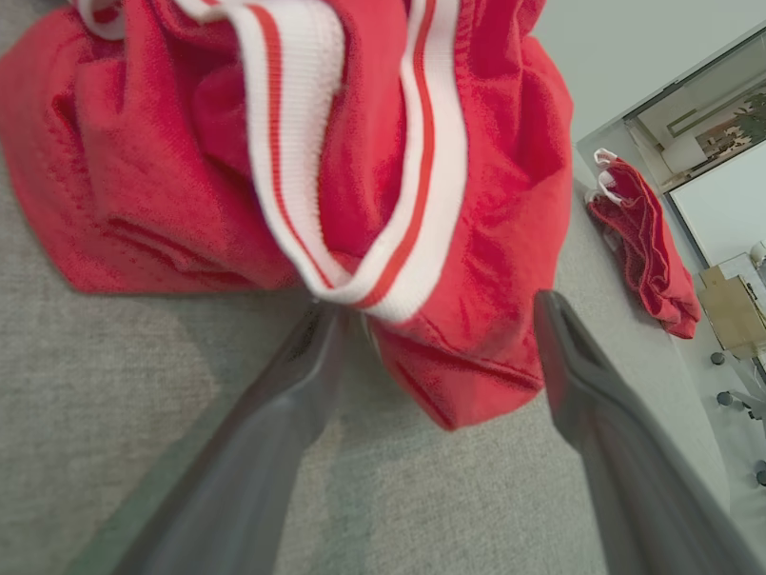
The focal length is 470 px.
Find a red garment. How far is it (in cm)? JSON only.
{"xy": [308, 135], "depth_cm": 8.8}
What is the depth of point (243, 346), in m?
0.112
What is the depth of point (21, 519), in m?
0.072
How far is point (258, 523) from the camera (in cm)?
6.2
